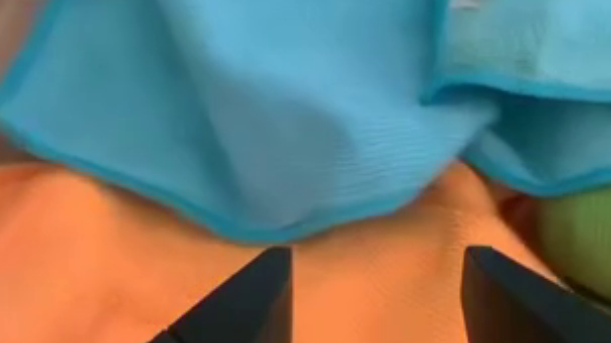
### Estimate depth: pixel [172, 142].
0.203 metres.

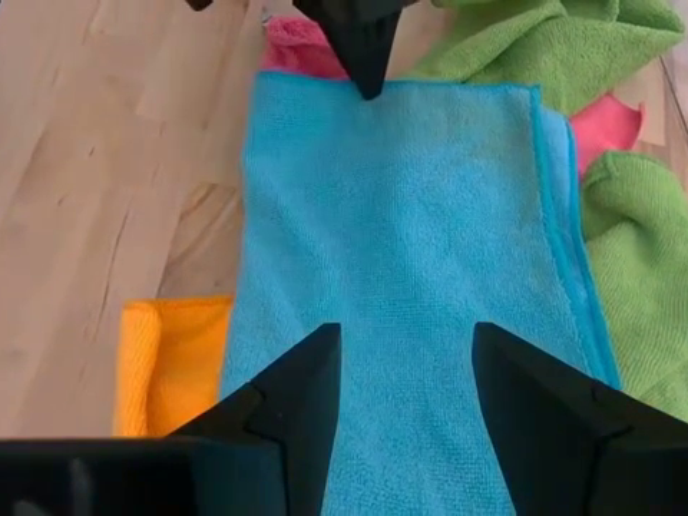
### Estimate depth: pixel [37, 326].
0.253 metres.

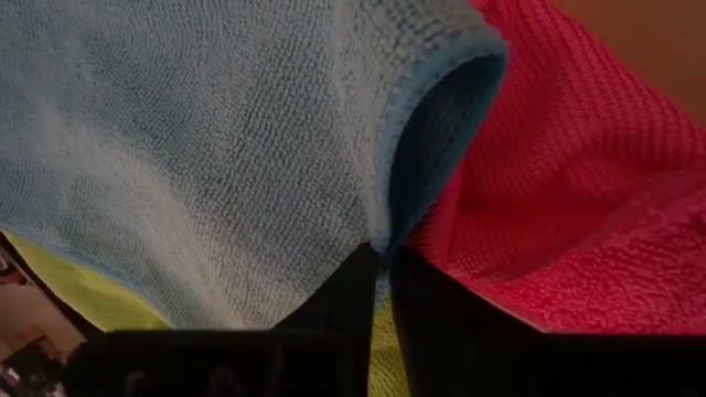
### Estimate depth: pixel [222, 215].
0.141 metres.

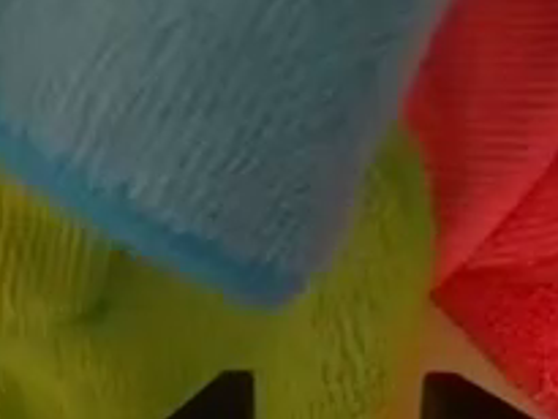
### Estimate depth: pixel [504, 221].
0.146 metres.

